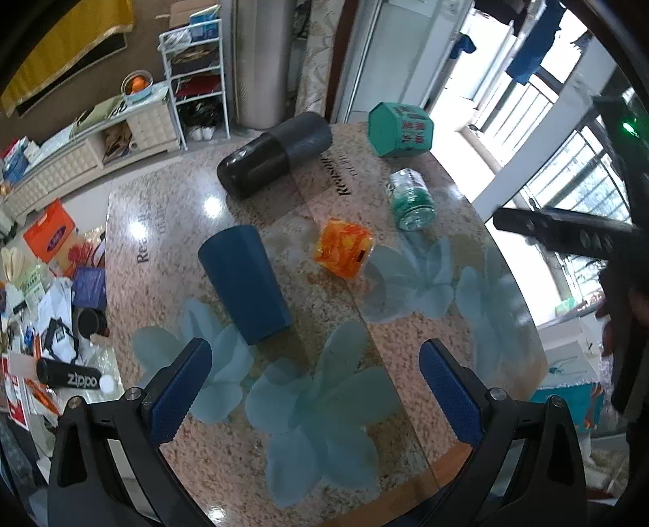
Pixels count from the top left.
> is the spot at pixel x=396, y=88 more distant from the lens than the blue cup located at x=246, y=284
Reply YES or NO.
YES
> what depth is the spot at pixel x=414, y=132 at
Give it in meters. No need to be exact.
0.35
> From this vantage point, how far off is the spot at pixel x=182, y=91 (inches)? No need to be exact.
40
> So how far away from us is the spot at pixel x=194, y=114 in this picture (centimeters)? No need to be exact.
120
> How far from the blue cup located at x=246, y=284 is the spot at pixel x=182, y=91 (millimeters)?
1535
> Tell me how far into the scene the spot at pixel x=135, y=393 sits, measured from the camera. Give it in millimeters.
63
